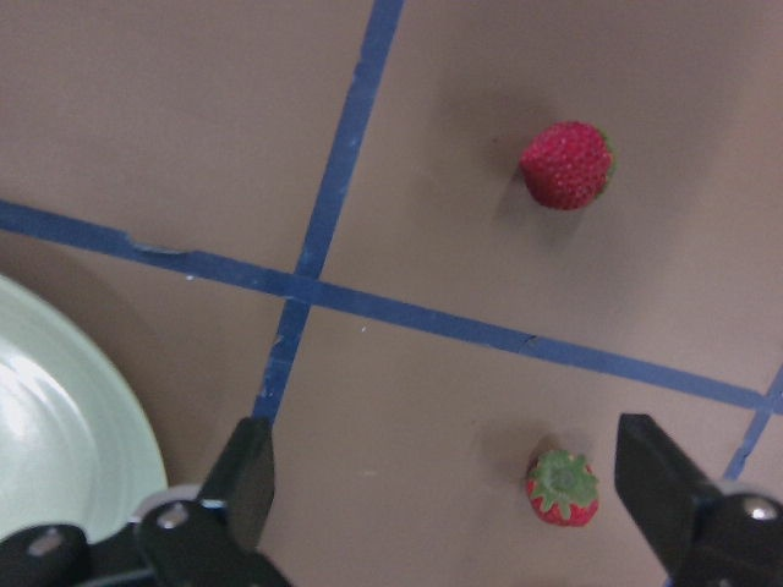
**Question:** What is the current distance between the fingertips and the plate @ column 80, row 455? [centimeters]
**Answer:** 14.4 cm

